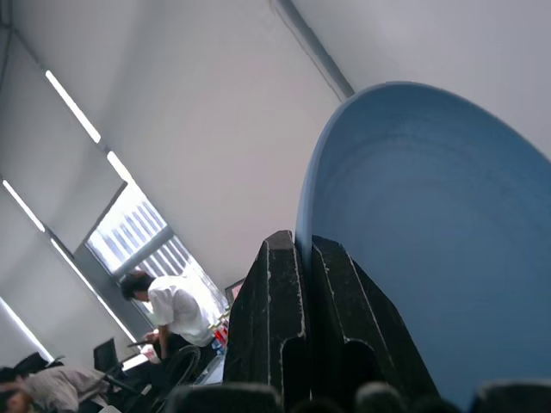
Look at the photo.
The surface at 493,186 — depth? No need to be exact. Don't use digits. Answer: eighteen centimetres
Which of the surface at 398,87 or the surface at 491,124 is the shorter distance from the camera? Answer: the surface at 398,87
Depth of the surface at 343,193 from the viewer? No need to be exact. Don't use digits. Answer: fourteen centimetres
